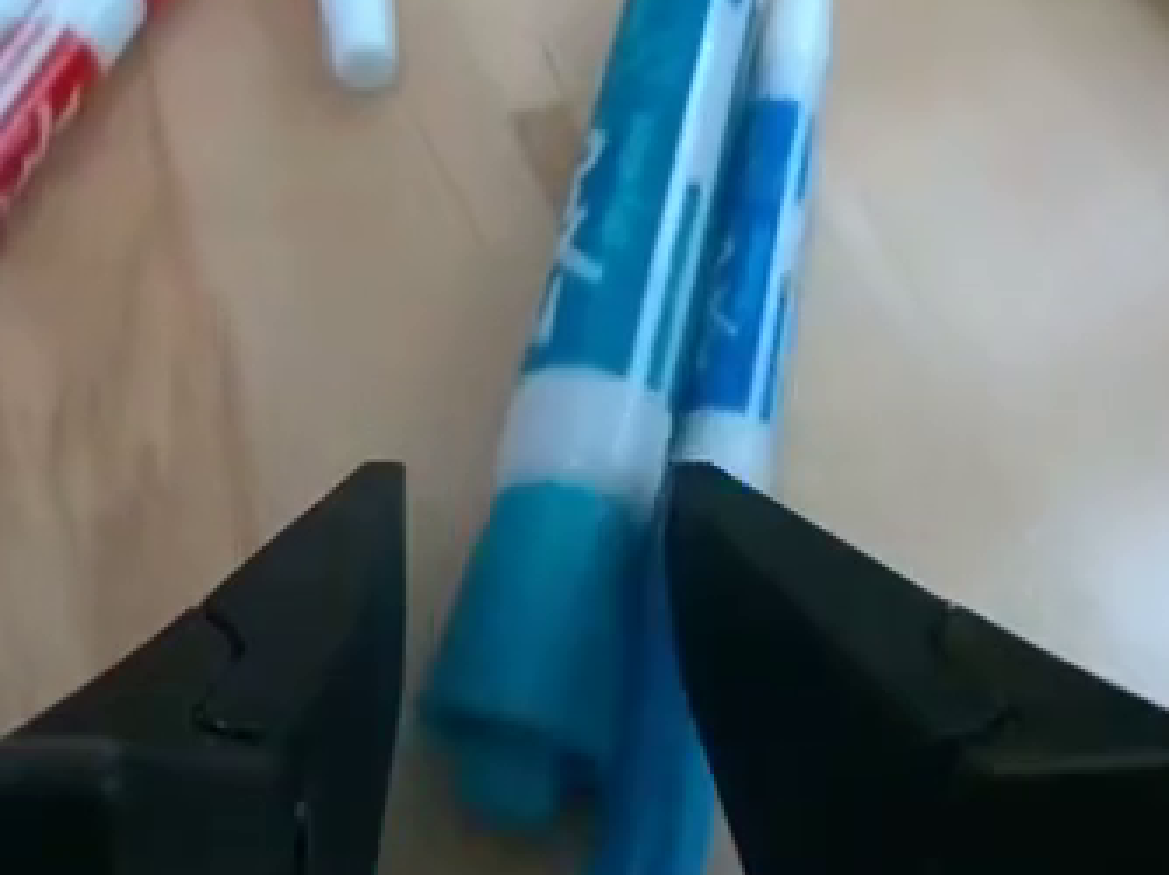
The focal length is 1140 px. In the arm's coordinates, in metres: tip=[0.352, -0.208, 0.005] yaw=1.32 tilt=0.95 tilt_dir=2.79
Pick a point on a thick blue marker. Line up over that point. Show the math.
Thick blue marker: at (593, 348)
Spot straight below the gripper: (546, 520)
Gap right in the image ≈ 0.005 m
Gap up in the image ≈ 0.017 m
Image right, in the arm's axes = (cos(yaw), sin(yaw)) = (cos(1.32), sin(1.32)) = (0.248, 0.969)
Image up, in the arm's axes = (-sin(yaw), cos(yaw)) = (-0.969, 0.248)
Move = gap right · image right + gap up · image up = 0.005 · (0.248, 0.969) + 0.017 · (-0.969, 0.248) = (-0.015, 0.009) m
Goal = tip + move = (0.352, -0.208) + (-0.015, 0.009) = (0.337, -0.199) m
Distance to move = √((-0.015)² + 0.009²) = 0.017 m
Lined up before moving (within 0.02 m)? 0.017 < 0.02, so yes
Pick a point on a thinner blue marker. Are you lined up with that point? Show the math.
Thinner blue marker: at (747, 281)
Spot straight below the gripper: (546, 520)
Gap right in the image ≈ 0.024 m
Gap up in the image ≈ 0.030 m
Image right, in the arm's axes = (cos(yaw), sin(yaw)) = (cos(1.32), sin(1.32)) = (0.248, 0.969)
Image up, in the arm's axes = (-sin(yaw), cos(yaw)) = (-0.969, 0.248)
Move = gap right · image right + gap up · image up = 0.024 · (0.248, 0.969) + 0.030 · (-0.969, 0.248) = (-0.023, 0.031) m
Goal = tip + move = (0.352, -0.208) + (-0.023, 0.031) = (0.329, -0.177) m
Distance to move = √((-0.023)² + 0.031²) = 0.039 m
Lined up (within 0.02 m)? 0.039 ≥ 0.02, so no
